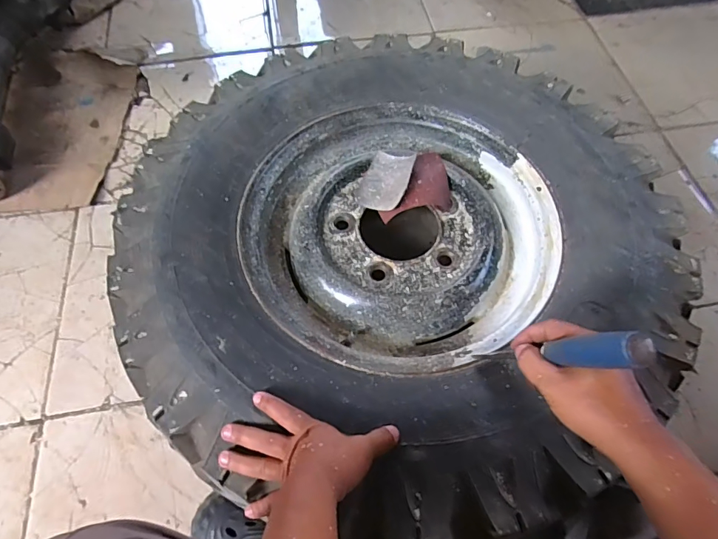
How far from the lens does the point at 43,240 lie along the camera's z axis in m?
0.827

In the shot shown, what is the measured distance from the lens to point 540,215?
0.652 metres

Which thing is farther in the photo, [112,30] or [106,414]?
[112,30]

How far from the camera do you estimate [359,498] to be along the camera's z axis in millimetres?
452

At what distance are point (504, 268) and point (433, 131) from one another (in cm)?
25.6

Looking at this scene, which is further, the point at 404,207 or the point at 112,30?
the point at 112,30

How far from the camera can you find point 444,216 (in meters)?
0.670

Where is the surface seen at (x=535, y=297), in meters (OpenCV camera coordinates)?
(0.228, 0.036, 0.587)

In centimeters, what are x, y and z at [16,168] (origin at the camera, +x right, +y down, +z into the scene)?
(-68.0, -20.0, 90.3)

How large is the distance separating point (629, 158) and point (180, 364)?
66.4cm

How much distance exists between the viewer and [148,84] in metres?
1.036

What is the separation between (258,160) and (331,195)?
0.393ft

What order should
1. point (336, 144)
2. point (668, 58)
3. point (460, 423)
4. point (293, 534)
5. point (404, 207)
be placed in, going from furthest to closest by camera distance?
1. point (668, 58)
2. point (336, 144)
3. point (404, 207)
4. point (460, 423)
5. point (293, 534)

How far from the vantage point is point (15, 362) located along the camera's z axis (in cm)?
71.5

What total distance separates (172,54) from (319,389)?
961 mm

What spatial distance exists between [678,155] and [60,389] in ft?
3.953

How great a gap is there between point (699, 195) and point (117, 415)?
109.9cm

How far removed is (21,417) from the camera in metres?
0.678

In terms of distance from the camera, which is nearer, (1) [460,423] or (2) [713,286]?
(1) [460,423]

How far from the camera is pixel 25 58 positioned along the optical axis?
1.037 metres

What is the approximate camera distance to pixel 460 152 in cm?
74.2

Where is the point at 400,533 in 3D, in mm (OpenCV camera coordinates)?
(40, 255, 440)

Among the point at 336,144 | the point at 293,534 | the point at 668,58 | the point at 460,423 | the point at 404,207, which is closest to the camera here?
the point at 293,534
